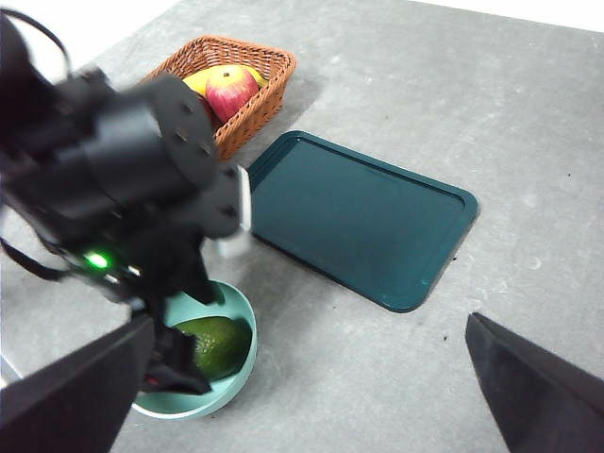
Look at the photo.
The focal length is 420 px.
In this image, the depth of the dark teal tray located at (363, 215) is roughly 470 mm.
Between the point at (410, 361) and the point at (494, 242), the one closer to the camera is the point at (410, 361).
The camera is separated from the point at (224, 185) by 256 mm.
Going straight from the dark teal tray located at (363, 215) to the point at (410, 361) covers 166 mm.
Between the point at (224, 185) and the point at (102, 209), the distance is 68 mm.
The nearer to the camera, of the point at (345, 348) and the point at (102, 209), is the point at (102, 209).
